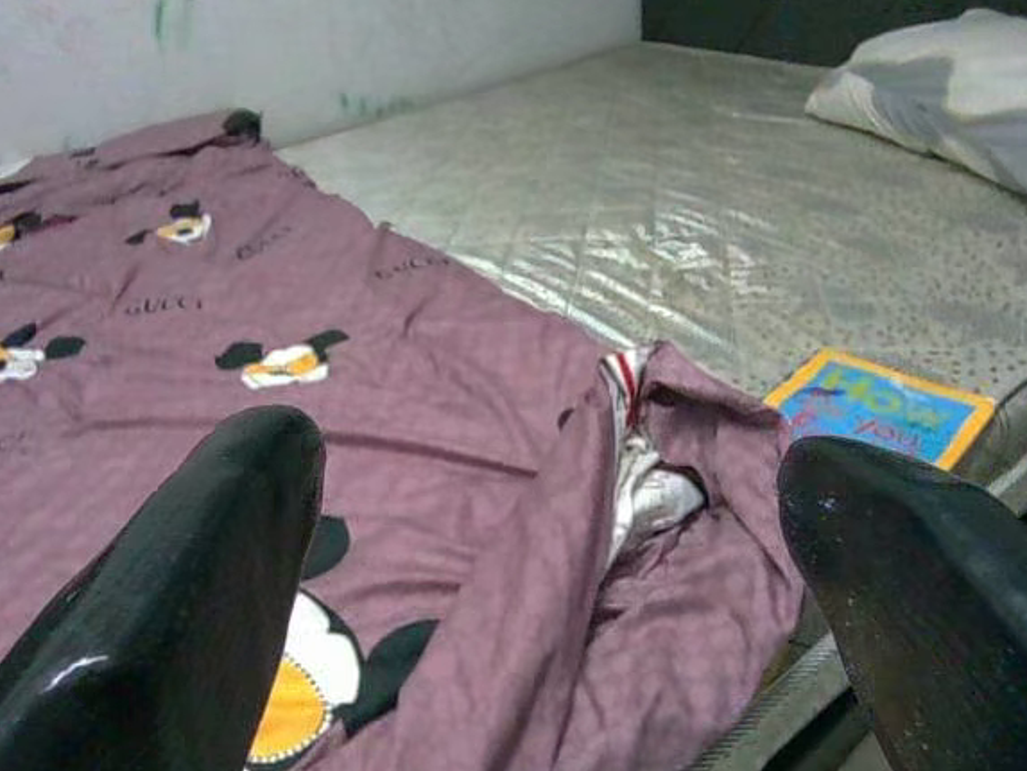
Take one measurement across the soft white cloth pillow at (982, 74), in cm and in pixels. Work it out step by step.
Physical size ≈ 24.0 cm
Opposite edges: (944, 159), (1009, 17)
Size in pixels = √((1009 − 944)² + (159 − 17)²) = 156 px
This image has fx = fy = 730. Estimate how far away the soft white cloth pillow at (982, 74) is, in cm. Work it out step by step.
Distance = focal length × physical size / size in pixels = 730 × 24.0 / 156 = 112.3 cm
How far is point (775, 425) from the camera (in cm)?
52.9
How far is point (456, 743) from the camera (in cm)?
38.7
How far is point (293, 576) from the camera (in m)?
0.09
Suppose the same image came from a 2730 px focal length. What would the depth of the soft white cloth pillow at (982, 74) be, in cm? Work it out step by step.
Distance = focal length × physical size / size in pixels = 2730 × 24.0 / 156 = 420.0 cm
